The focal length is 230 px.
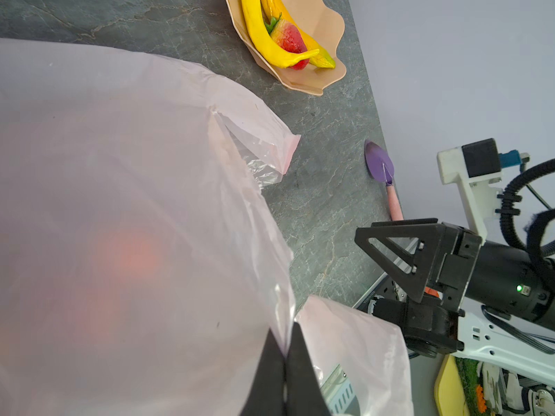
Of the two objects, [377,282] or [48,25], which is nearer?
[48,25]

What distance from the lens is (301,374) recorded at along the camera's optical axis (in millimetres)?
69

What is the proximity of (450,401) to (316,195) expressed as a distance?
0.689m

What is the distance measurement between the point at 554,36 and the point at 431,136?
0.236 meters

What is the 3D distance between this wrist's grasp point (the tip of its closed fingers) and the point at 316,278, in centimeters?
32.0

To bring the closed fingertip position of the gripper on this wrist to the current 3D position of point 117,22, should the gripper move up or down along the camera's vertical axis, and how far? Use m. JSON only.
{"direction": "up", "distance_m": 0.243}

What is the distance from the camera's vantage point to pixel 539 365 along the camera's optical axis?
0.304m

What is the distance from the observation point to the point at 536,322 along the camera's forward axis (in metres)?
0.178

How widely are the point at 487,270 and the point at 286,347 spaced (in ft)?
0.650

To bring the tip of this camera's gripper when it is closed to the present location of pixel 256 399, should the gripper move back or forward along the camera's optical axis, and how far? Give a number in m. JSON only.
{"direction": "back", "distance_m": 0.034}

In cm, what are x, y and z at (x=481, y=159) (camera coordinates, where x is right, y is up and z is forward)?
(17.4, 3.9, 19.8)

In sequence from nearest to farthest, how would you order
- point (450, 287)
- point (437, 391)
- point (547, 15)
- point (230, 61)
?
point (450, 287) → point (230, 61) → point (547, 15) → point (437, 391)

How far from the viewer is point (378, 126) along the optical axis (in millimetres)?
606

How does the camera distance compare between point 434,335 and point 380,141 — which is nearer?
point 434,335

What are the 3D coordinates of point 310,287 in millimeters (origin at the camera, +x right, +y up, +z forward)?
(55, -123, 392)

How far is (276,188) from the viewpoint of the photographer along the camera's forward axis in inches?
14.60

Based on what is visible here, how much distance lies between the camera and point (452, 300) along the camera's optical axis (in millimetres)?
184

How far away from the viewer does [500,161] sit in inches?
7.75

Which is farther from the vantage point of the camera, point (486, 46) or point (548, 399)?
point (548, 399)

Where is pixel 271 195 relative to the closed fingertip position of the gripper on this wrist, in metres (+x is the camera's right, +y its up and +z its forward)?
(-0.010, 0.067, 0.267)

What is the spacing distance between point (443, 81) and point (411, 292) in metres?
0.548

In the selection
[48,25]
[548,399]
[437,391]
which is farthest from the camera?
[548,399]

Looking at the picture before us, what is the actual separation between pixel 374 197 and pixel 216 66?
0.420 m

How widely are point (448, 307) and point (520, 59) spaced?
1.794 ft

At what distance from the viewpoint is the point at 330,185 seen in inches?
17.87

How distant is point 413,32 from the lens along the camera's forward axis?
535 millimetres

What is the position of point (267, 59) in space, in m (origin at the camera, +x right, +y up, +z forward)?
(-0.014, 0.205, 0.341)
